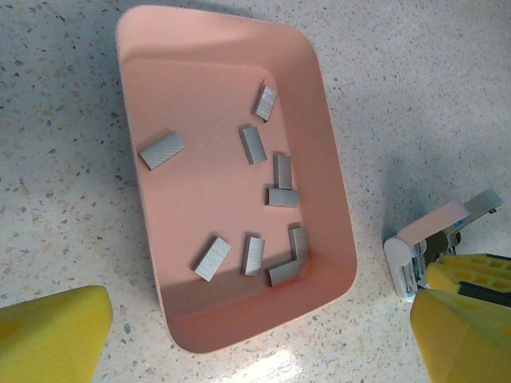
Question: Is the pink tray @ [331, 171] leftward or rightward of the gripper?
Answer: right

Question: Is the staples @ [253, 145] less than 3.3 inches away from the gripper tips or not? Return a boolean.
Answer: false

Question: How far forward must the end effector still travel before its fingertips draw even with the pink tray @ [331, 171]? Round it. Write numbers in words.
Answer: five inches

